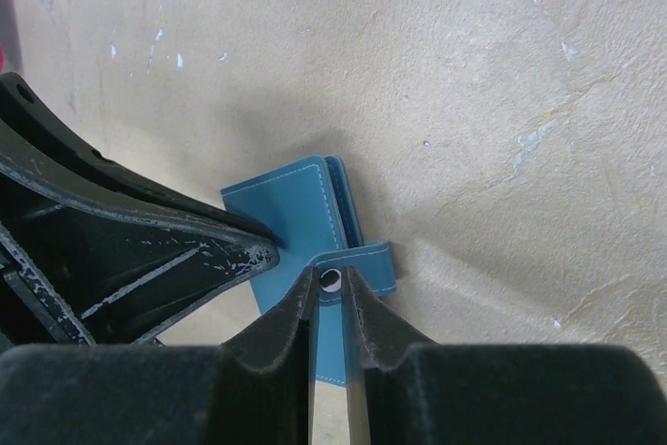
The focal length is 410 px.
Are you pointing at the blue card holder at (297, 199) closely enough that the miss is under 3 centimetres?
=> yep
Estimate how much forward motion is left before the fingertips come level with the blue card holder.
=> 3.9 centimetres
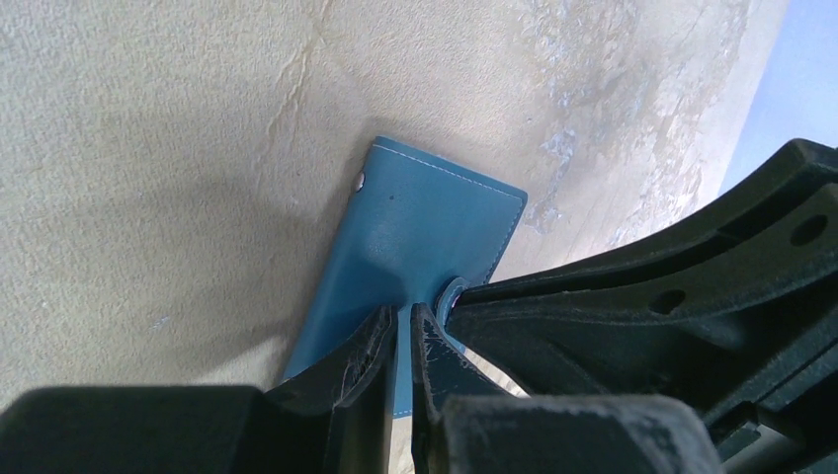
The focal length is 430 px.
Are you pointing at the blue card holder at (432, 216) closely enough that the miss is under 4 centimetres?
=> yep
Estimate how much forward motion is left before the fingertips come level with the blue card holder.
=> 2.6 centimetres
